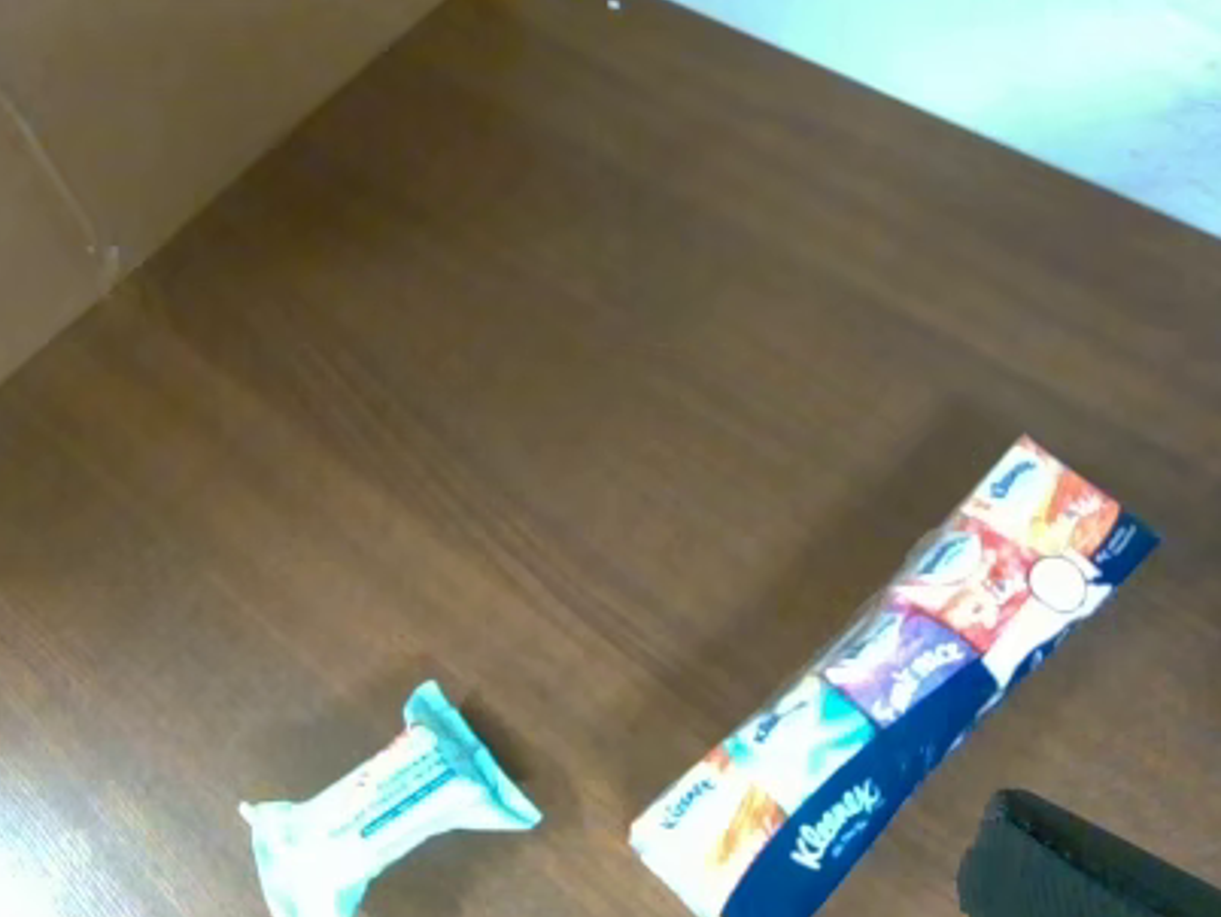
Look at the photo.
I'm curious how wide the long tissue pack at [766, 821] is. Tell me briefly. Just about 6 cm.
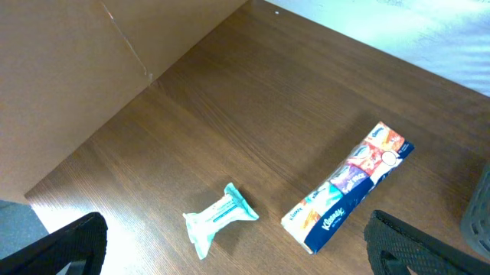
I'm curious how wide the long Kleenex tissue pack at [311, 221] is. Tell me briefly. Just about 6 cm.
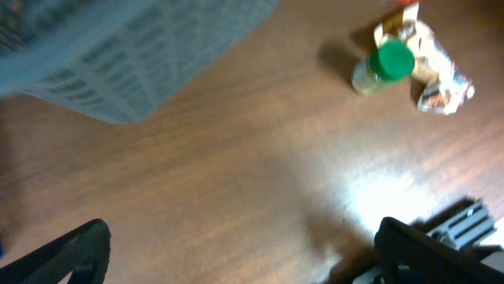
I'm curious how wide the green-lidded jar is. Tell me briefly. Just about 6 cm.
